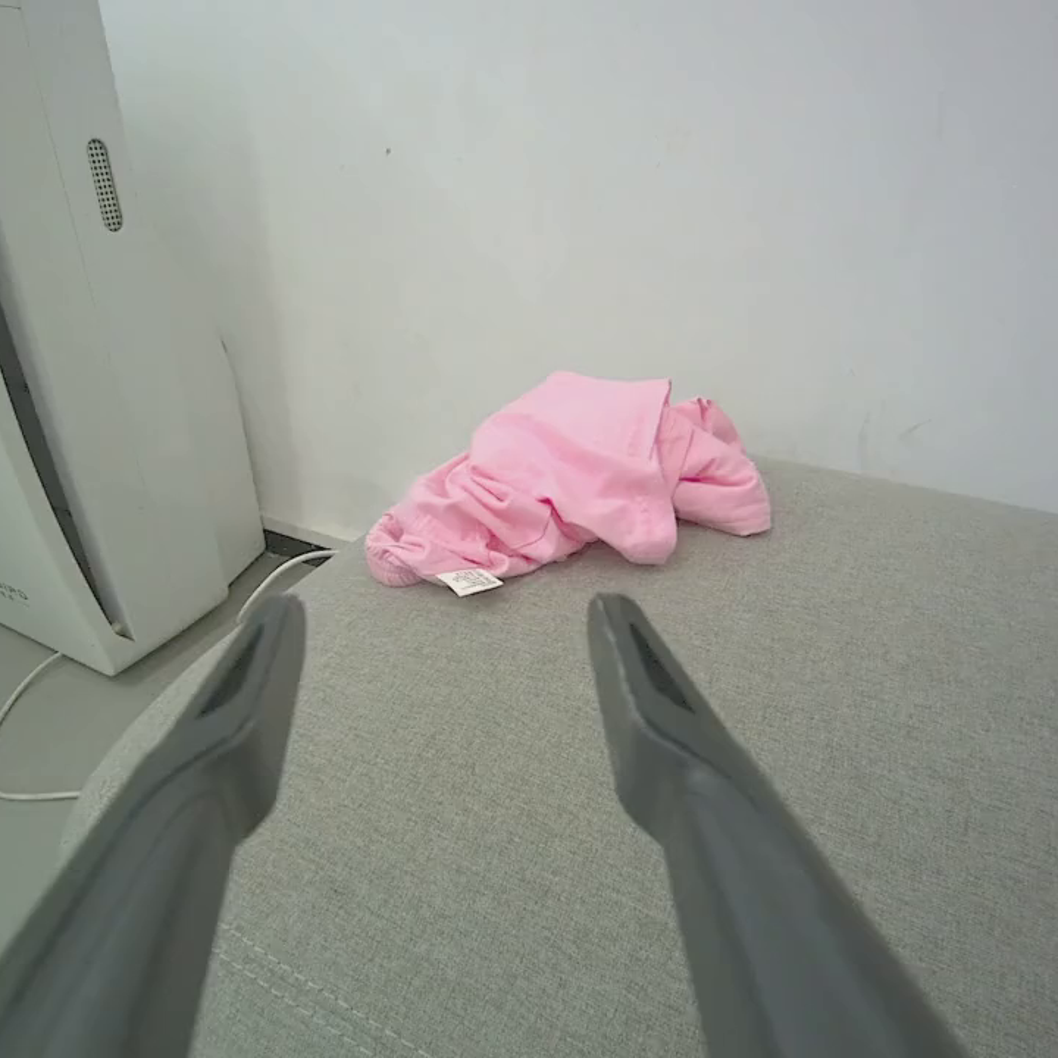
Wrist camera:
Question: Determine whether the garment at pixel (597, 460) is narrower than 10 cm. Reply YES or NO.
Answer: NO

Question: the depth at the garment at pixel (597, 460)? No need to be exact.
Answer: Approx. 0.41 m

